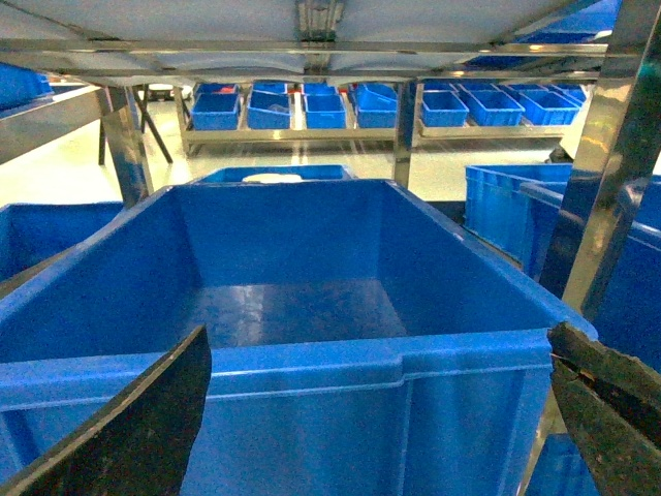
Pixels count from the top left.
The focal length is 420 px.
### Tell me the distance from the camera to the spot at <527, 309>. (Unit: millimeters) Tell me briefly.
270 mm or so.

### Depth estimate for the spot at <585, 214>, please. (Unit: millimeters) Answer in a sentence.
It's about 324 mm away.

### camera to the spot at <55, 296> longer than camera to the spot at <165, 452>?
Yes.

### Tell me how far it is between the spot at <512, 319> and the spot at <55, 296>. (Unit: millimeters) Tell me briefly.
Close to 320 mm.

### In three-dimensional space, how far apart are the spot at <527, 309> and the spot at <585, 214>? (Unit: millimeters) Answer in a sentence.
They're about 111 mm apart.

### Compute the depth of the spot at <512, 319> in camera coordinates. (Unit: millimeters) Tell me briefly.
Somewhere near 287 mm.

